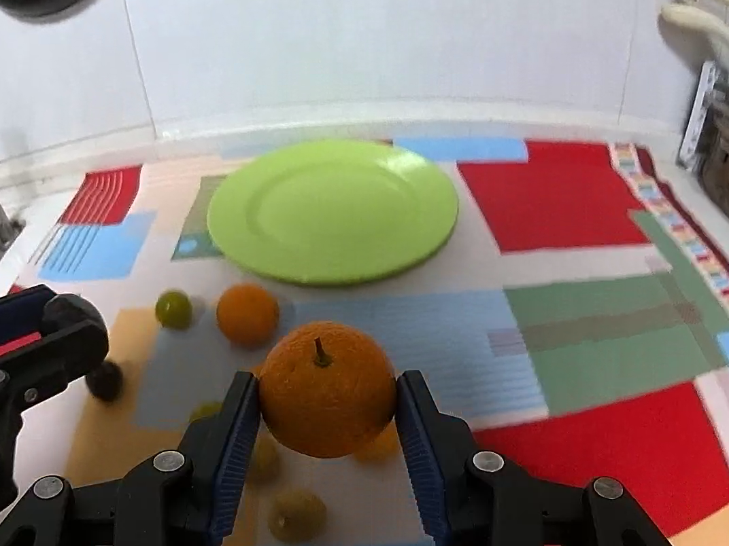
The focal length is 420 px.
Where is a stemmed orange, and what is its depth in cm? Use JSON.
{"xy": [326, 388], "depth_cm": 10.1}
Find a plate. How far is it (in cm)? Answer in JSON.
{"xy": [333, 212], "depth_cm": 36.6}
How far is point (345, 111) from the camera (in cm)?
43.2
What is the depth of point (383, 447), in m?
0.191
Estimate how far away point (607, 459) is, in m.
0.182
